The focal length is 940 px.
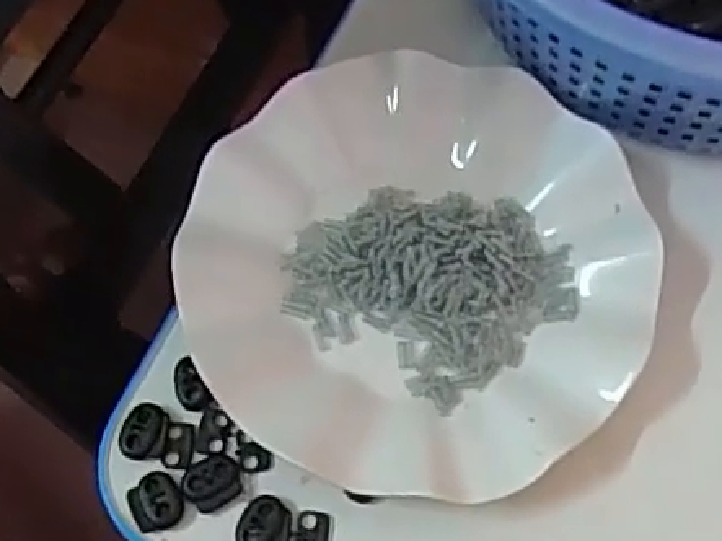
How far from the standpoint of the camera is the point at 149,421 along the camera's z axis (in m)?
0.359

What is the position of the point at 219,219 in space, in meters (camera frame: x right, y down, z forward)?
(-0.058, -0.021, 0.381)

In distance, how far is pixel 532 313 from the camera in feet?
1.209

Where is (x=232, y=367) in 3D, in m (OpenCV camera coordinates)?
(-0.049, 0.037, 0.354)

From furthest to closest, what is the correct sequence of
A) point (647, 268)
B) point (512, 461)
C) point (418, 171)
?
point (418, 171), point (647, 268), point (512, 461)

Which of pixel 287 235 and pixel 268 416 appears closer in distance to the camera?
pixel 268 416

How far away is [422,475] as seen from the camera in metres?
0.329

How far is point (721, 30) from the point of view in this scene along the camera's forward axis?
1.214 ft

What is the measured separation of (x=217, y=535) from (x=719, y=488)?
0.184 metres

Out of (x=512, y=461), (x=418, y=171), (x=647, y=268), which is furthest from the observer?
(x=418, y=171)

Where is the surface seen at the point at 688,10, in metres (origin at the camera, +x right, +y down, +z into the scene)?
(0.130, -0.103, 0.373)

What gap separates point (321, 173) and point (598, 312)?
0.420 ft

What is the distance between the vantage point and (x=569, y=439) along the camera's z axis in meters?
0.330

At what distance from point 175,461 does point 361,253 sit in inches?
4.28

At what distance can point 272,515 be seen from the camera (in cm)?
34.3

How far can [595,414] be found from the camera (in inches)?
13.16

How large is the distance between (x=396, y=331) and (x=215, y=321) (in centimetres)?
7.1

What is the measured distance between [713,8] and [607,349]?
144mm

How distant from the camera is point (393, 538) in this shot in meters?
0.340

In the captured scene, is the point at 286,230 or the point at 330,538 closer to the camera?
the point at 330,538

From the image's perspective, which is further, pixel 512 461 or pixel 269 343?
pixel 269 343

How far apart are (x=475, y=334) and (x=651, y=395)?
7.1 cm

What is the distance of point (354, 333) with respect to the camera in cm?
37.0
